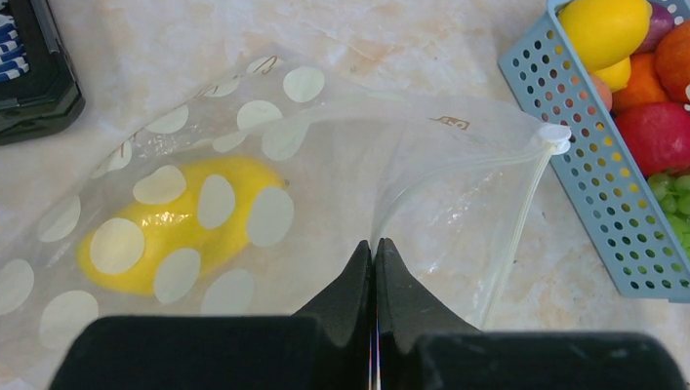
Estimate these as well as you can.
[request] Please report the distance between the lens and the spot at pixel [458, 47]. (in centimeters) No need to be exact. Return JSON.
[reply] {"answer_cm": 41}
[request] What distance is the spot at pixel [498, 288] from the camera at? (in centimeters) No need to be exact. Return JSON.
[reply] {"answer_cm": 35}
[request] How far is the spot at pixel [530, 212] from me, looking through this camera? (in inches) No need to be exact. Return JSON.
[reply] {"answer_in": 15}
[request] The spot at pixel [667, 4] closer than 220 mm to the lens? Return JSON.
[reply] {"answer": false}
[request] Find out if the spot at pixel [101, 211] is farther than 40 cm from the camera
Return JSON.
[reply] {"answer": false}
